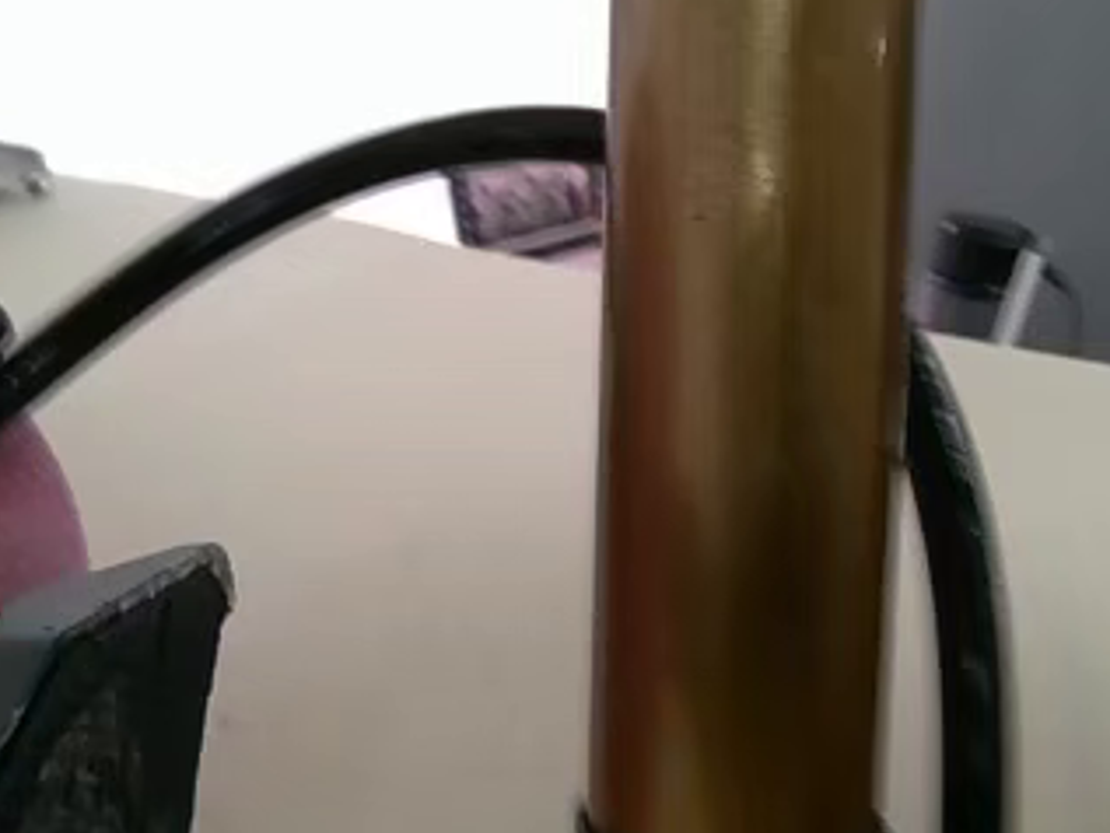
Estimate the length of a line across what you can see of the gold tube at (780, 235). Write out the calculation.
Actual size ≈ 2.1 cm
Edge pixels: (610, 230), (900, 239)
Size in pixels = sqrt((900 - 610)^2 + (239 - 230)^2) = 290 px
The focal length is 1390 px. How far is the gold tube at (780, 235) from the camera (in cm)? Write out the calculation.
Distance = focal length * actual size / size in pixels = 1390 * 2.1 / 290 = 10.1 cm
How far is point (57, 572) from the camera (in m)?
0.17
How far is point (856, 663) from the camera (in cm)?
8.7
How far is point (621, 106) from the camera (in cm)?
10.1
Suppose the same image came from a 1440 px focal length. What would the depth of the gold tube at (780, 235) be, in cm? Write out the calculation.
Distance = focal length * actual size / size in pixels = 1440 * 2.1 / 290 = 10.4 cm
